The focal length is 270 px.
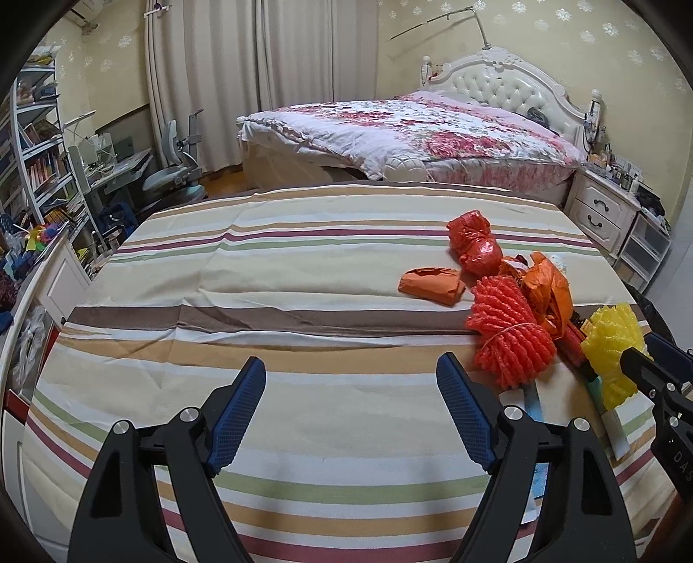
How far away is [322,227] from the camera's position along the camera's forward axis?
30.4 cm

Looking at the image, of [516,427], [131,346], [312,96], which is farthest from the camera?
[312,96]

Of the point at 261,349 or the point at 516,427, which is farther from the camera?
the point at 261,349

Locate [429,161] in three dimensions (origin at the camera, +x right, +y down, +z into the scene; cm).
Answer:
(18.9, -31.0, 56.4)

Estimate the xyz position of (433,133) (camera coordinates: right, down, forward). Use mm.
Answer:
(255, -483, 684)

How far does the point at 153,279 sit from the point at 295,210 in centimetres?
20.3

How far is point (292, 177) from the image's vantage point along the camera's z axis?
1.089m

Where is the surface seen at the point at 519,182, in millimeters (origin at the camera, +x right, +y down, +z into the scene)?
(668, -428, 826)

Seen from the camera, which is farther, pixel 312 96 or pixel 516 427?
pixel 312 96

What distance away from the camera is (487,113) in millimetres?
1440

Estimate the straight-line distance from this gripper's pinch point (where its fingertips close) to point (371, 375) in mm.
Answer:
51

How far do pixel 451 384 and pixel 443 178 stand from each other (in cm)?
62.3

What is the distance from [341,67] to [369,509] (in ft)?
10.694

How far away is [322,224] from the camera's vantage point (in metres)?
0.310

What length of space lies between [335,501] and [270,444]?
0.053 m

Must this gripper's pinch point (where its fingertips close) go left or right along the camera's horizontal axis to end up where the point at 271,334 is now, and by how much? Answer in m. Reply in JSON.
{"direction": "left", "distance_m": 0.060}

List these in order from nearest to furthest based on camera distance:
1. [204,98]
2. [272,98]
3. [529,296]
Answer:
[529,296]
[204,98]
[272,98]

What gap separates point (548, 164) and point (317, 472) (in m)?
1.409

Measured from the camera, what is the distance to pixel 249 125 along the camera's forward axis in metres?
1.423

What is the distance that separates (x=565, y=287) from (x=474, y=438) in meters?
0.150

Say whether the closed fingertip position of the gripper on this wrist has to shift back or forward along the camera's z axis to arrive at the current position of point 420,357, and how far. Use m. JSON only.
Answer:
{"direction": "forward", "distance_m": 0.051}

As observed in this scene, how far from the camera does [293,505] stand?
11.2 cm

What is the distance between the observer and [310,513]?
4.27 inches

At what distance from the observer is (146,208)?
5.286ft

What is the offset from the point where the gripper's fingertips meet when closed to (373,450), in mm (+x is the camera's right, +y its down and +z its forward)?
(14, 59, 7)

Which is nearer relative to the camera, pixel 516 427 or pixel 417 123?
pixel 516 427

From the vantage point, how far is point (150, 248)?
0.301m
